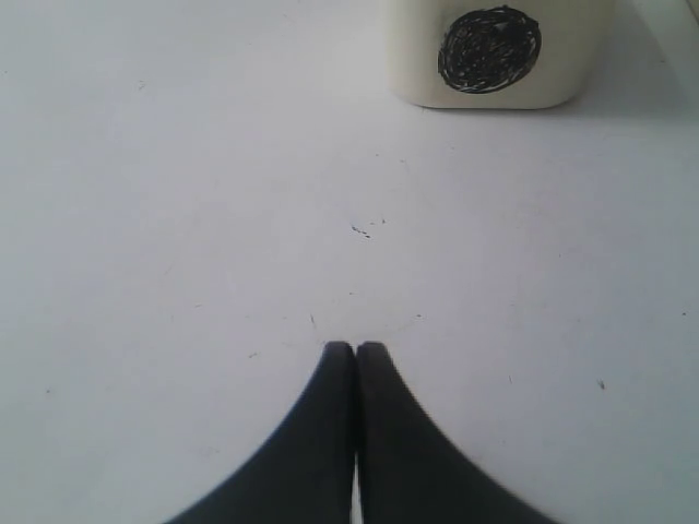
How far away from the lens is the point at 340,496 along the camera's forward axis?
0.065m

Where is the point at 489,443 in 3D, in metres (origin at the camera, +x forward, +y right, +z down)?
(0.229, 0.060, 0.087)

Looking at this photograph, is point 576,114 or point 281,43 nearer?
point 576,114

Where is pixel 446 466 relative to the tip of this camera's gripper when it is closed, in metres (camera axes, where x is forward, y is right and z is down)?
(-0.048, 0.011, -0.002)

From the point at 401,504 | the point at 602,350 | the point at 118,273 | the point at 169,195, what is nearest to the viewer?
the point at 401,504

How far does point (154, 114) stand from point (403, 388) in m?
0.377

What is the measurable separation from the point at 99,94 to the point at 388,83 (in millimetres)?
231

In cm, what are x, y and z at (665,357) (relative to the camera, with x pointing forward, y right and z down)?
(25.7, 15.1, 5.7)

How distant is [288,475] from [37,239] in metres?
0.309

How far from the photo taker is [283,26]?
0.510 m

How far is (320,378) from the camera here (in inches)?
3.83

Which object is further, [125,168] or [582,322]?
[125,168]

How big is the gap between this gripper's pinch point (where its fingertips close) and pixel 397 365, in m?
0.141

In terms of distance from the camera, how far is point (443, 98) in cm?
39.4

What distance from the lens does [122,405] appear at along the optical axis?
0.245 m

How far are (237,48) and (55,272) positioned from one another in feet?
0.879

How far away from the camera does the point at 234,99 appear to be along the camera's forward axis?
42.5cm

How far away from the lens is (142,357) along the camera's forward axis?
26.3 cm

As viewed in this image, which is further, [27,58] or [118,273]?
[27,58]

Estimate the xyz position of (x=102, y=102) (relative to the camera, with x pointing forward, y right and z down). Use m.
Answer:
(0.427, -0.193, -0.107)

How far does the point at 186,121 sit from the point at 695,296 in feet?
1.139

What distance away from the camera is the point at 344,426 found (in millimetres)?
83

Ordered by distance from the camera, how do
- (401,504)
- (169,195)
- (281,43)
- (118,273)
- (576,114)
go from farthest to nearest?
(281,43) → (576,114) → (169,195) → (118,273) → (401,504)

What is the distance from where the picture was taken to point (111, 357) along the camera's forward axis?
263 millimetres

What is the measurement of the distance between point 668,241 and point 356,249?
17.9 cm

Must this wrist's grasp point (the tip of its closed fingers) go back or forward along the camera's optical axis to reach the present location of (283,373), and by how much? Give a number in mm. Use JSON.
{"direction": "forward", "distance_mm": 135}

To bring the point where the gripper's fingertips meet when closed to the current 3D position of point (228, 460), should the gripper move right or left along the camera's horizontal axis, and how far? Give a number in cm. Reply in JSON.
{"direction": "left", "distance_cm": 5.1}
